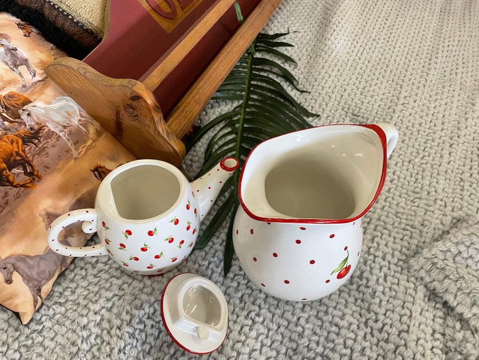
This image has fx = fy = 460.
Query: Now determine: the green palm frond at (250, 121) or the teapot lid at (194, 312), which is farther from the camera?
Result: green palm frond
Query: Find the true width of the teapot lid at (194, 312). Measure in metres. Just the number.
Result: 0.086
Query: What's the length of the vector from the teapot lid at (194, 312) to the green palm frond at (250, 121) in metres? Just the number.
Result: 0.280
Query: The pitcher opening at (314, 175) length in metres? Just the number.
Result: 0.154
